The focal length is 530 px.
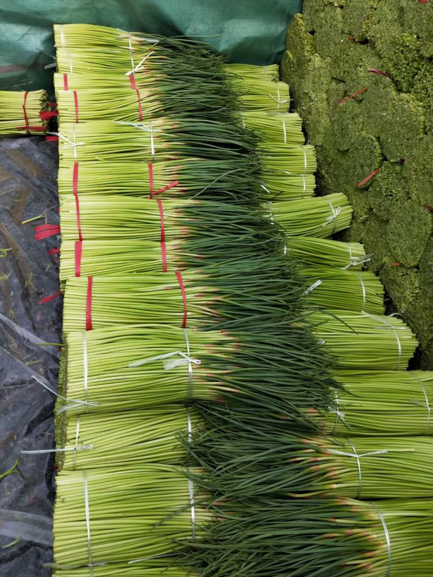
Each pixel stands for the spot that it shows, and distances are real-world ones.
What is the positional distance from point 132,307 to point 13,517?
3.12 ft

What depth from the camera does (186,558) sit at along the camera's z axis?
5.86 ft

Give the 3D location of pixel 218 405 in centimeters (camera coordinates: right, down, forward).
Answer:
(1, 45, 206)

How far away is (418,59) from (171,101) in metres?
1.30

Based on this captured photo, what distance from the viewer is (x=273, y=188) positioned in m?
3.05

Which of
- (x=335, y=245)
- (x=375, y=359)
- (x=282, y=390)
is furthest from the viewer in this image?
(x=335, y=245)

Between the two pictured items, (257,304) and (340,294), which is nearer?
(257,304)

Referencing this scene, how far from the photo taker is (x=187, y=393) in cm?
202

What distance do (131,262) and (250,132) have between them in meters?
1.11

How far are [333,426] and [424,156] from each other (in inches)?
49.3

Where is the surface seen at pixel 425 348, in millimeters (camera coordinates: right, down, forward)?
(977, 281, 2494)

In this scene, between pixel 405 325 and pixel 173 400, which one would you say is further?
pixel 405 325

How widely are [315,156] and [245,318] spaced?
162 centimetres

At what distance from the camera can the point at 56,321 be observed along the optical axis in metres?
2.65

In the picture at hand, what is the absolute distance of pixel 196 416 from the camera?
6.86 feet

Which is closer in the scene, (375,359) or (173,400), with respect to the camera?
(173,400)

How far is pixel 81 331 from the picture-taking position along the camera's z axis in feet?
6.77

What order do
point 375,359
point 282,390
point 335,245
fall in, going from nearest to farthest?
point 282,390
point 375,359
point 335,245

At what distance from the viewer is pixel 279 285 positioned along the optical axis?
2.35 m

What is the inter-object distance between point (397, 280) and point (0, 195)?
2206 millimetres

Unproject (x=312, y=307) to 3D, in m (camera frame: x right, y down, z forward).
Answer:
(0.42, 0.08, 2.36)

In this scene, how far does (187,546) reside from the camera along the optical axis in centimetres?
183

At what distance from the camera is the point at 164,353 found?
2.01 m
